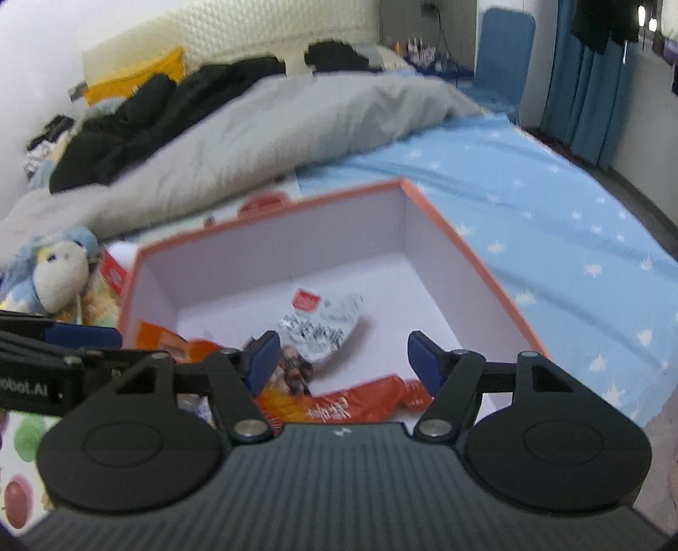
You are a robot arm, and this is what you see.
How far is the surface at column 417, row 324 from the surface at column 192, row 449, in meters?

0.322 m

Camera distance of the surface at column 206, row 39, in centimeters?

130.3 cm

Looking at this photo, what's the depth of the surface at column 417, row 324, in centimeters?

34.5 cm

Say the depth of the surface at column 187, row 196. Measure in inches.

20.2 in

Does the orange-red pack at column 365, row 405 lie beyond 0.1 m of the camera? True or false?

True

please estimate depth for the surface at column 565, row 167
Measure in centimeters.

58.4 cm

